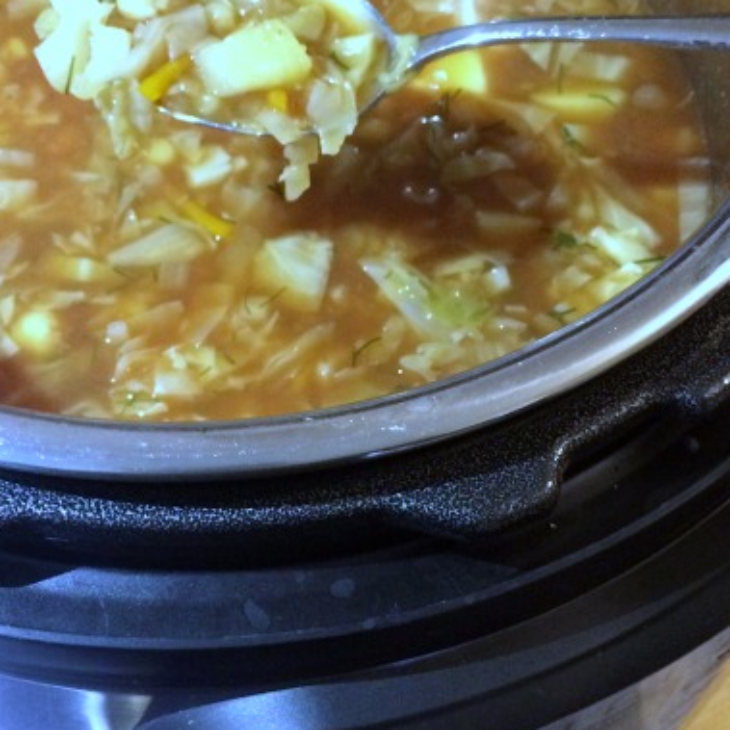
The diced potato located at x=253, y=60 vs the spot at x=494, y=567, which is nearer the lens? spot at x=494, y=567
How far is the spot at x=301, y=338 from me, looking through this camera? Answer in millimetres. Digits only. 375
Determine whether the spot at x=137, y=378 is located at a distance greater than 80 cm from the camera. No.
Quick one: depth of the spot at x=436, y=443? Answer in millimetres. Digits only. 293
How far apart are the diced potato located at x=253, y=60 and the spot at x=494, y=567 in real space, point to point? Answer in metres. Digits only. 0.129
